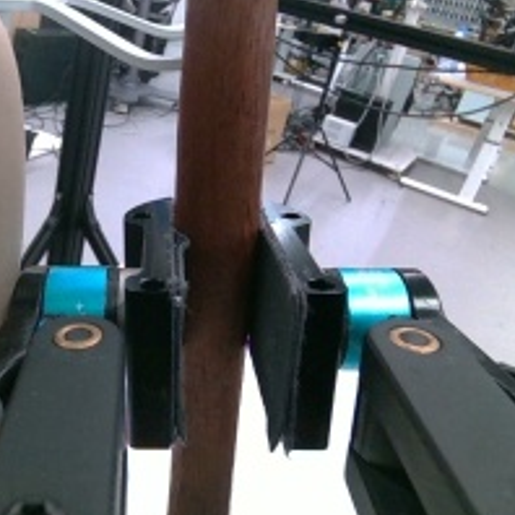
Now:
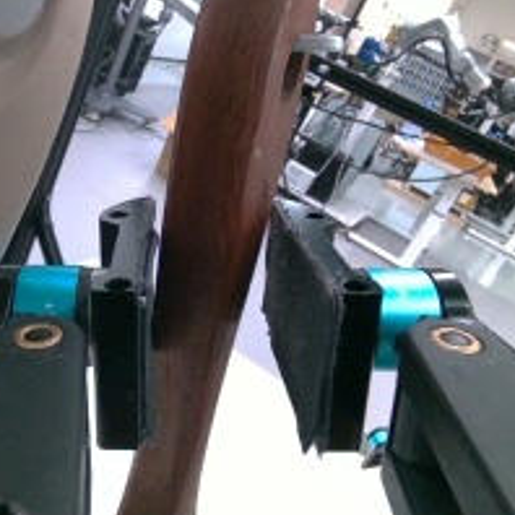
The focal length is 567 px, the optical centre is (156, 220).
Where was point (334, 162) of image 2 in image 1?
[372, 110]
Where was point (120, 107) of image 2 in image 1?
[147, 95]
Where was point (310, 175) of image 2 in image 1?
[351, 127]
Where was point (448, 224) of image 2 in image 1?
[506, 151]
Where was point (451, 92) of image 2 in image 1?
[487, 12]
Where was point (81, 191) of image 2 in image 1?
[124, 184]
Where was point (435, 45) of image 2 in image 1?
out of view
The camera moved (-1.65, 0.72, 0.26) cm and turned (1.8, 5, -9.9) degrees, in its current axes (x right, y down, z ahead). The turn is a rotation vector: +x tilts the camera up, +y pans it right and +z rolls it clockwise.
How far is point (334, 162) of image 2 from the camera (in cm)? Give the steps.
In image 1: (372, 110)
Lens distortion: small
With the camera's turn undone = (372, 110) rotated by (-1.8, -5, 9.9) degrees = (330, 164)
Shift in x = 330 - 334 = -4 px, too small to triangulate
Depth: about 365.2 cm
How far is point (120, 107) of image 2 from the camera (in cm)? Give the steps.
In image 1: (147, 95)
Lens distortion: small
With the camera's turn undone = (147, 95) rotated by (-1.8, -5, 9.9) degrees = (118, 109)
Shift in x = 118 - 120 = -2 px, too small to triangulate
Depth: about 387.3 cm
